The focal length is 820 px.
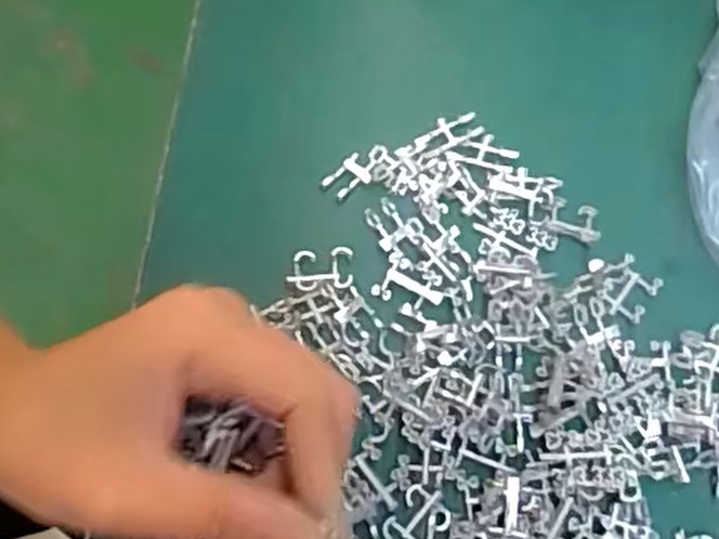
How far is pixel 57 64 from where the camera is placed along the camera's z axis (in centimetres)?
117.4

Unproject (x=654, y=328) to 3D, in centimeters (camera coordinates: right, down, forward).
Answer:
(13.1, 2.6, 36.8)

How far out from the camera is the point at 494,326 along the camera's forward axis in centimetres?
36.0

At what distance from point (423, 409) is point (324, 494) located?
0.457 feet

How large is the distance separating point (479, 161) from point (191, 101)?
140 mm

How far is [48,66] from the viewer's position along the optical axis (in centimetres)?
117.4

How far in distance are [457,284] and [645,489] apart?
0.382 ft

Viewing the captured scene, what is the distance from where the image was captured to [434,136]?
38.5 centimetres

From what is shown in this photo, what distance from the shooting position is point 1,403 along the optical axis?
22.7 cm

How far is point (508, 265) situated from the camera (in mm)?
367

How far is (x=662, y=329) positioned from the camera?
14.47 inches

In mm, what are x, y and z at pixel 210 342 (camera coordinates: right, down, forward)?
(-39, 19, 213)

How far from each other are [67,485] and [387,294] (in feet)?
0.604

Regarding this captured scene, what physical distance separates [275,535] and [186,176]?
8.10 inches

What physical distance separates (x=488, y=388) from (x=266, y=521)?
0.161 meters

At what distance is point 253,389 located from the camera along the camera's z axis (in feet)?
0.698

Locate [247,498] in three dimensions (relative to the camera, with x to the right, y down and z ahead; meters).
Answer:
(-0.029, 0.058, 0.212)

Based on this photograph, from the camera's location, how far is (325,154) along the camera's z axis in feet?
1.263
